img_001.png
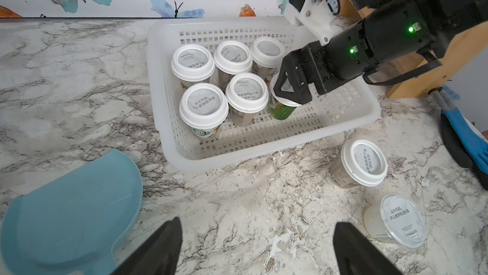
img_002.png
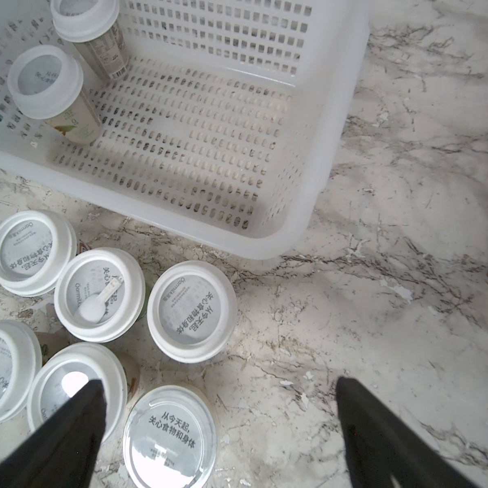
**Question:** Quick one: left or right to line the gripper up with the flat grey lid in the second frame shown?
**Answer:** left

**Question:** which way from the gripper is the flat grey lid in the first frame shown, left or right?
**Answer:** right

